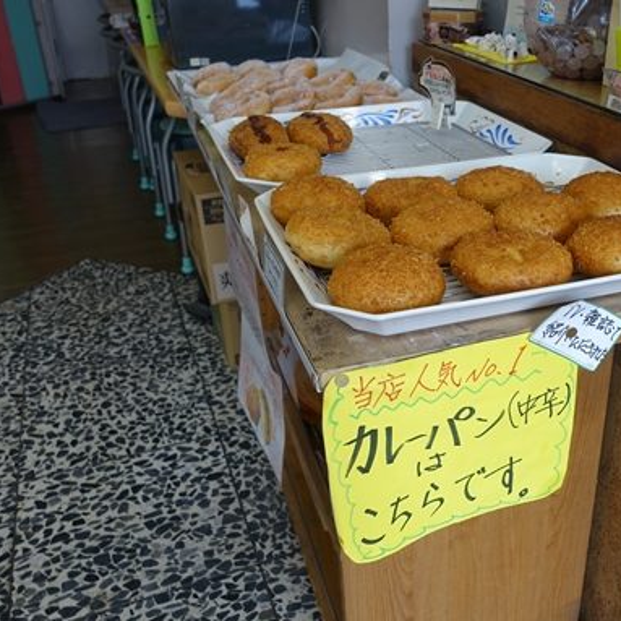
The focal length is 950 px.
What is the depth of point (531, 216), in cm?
88.1
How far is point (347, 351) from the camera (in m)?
0.717
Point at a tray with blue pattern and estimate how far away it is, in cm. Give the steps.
Pixel: (402, 140)
Opposite edges: (218, 149), (548, 140)
Span in pixels = √((548 − 218)² + (149 − 140)²) = 330 px
Physical span ≈ 42.9 cm
Depth = focal length × physical span / span in pixels = 950 × 42.9 / 330 = 123.5 cm
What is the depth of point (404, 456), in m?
0.807
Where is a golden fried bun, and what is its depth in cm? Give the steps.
Pixel: (386, 279)
Opposite edges: (328, 281), (445, 278)
Span in pixels = √((445 − 328)² + (281 − 278)²) = 117 px
Physical span ≈ 9.3 cm
Depth = focal length × physical span / span in pixels = 950 × 9.3 / 117 = 75.5 cm
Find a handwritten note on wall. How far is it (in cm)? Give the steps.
Pixel: (445, 441)
Opposite edges: (331, 490), (574, 383)
Span in pixels = √((574 − 331)² + (490 − 383)²) = 266 px
Physical span ≈ 22.9 cm
Depth = focal length × physical span / span in pixels = 950 × 22.9 / 266 = 81.8 cm
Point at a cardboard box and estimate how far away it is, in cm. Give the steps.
Pixel: (205, 224)
Opposite edges: (188, 151), (219, 302)
Span in pixels = √((219 − 188)² + (302 − 151)²) = 154 px
Physical span ≈ 29.2 cm
Depth = focal length × physical span / span in pixels = 950 × 29.2 / 154 = 180.1 cm
